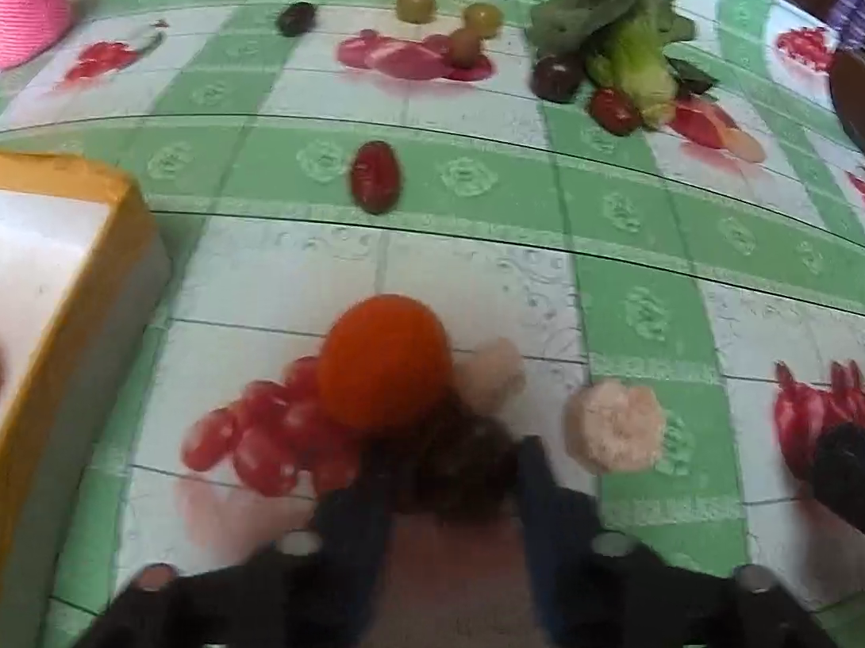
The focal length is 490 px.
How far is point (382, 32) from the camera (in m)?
0.250
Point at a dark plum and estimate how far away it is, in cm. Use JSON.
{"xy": [469, 454], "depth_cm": 11.3}
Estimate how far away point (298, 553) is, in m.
0.075
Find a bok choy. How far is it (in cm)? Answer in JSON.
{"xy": [628, 41], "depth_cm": 22.1}
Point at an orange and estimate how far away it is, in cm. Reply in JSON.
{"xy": [382, 362], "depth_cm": 11.1}
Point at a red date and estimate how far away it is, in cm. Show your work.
Position in the image: (374, 176)
Opposite edges: (347, 178), (401, 178)
Span in the image = 401 - 347 = 54 px
Real span ≈ 1.9 cm
Depth = focal length * real span / span in the image = 490 * 1.9 / 54 = 17.2 cm
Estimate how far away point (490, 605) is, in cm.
11.2
